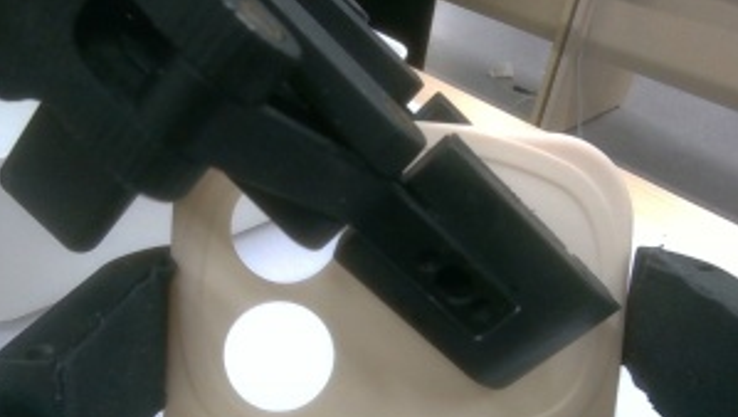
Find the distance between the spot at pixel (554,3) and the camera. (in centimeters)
162.5
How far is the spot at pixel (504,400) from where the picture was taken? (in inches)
3.7
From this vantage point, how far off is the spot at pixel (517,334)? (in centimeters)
7.4
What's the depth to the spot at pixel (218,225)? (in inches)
3.6
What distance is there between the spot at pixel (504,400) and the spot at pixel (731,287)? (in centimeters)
4.0
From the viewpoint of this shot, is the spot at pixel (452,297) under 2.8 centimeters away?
nope
